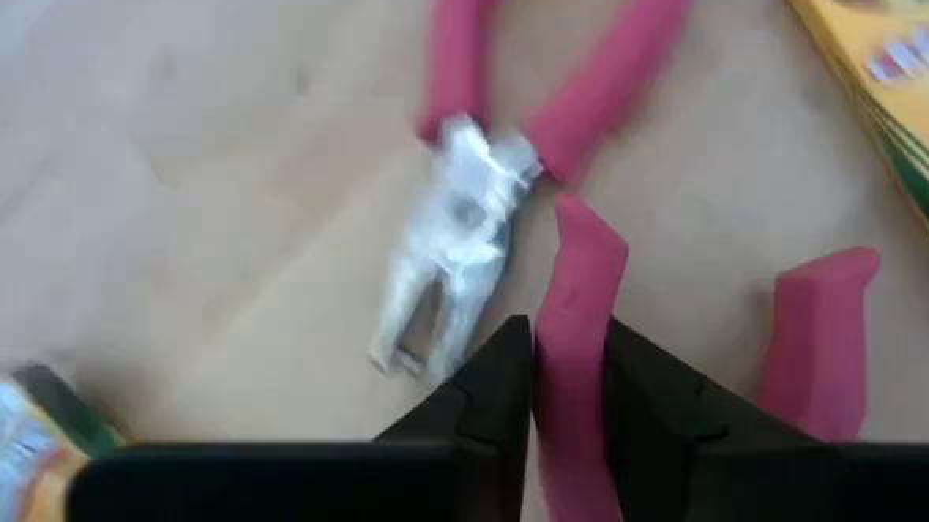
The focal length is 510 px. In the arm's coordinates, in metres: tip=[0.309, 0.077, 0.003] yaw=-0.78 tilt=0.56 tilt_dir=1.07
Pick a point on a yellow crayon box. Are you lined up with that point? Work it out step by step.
Yellow crayon box: at (902, 11)
Where the gripper would land: (555, 332)
Offset right in the picture ≈ 0.079 m
Offset up in the picture ≈ 0.071 m
Picture right, in the arm's axes = (cos(yaw), sin(yaw)) = (cos(-0.78), sin(-0.78)) = (0.711, -0.703)
Picture up, in the arm's axes = (-sin(yaw), cos(yaw)) = (0.703, 0.711)
Move = offset right × picture right + offset up × picture up = 0.079 × (0.711, -0.703) + 0.071 × (0.703, 0.711) = (0.106, -0.005) m
Goal = tip + move = (0.309, 0.077) + (0.106, -0.005) = (0.415, 0.072) m
Length of the move = √(0.106² + (-0.005)²) = 0.106 m
Lined up (within 0.02 m)? 0.106 ≥ 0.02, so no
